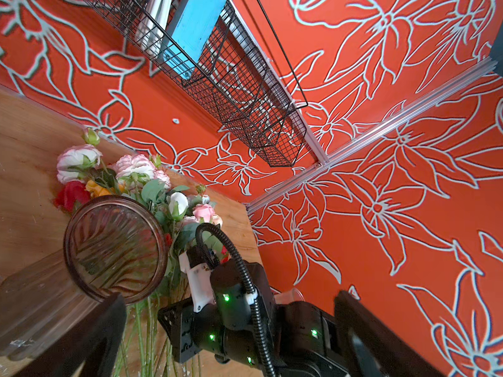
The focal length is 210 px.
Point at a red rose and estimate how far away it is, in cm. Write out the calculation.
Location: (73, 194)
Edge pixels: (56, 206), (84, 187)
Apparent span = sqrt((84 - 56)**2 + (206 - 187)**2) = 34 px
True span ~ 5.7 cm
Distance = focal length * true span / apparent span = 210 * 5.7 / 34 = 35.2 cm
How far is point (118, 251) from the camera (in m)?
0.23
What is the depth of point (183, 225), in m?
0.47
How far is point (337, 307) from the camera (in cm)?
9.3
